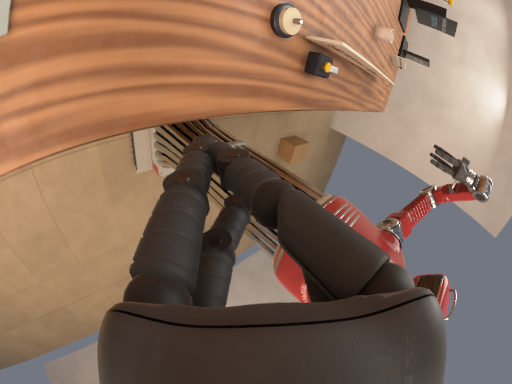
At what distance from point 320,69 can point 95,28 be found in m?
0.62

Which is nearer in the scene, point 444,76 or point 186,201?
point 186,201

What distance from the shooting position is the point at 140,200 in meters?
1.39

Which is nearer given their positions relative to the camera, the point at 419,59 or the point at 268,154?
the point at 419,59

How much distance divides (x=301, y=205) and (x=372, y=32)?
4.145 ft

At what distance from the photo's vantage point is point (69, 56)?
0.611 ft

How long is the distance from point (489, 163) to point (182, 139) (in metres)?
3.16

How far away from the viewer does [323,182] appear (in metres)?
4.16

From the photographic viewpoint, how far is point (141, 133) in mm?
1023

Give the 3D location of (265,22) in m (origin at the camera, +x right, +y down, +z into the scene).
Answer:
(0.024, -0.422, 0.403)

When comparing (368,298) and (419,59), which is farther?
(419,59)

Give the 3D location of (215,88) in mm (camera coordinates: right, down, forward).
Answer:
(-93, -238, 436)

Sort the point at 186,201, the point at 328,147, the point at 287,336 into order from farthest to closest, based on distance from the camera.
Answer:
the point at 328,147
the point at 186,201
the point at 287,336

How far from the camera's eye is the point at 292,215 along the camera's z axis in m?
0.06

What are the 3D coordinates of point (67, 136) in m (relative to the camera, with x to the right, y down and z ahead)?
(-0.334, -0.098, 0.256)

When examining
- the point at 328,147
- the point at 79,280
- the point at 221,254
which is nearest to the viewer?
the point at 221,254

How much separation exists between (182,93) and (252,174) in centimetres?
39.5

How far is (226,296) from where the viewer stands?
0.08m

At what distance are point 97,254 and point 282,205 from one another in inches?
72.34

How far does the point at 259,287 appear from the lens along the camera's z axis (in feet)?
9.92

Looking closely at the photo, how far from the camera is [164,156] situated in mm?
976

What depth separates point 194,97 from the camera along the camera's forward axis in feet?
1.35

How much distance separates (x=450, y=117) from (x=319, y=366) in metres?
2.97
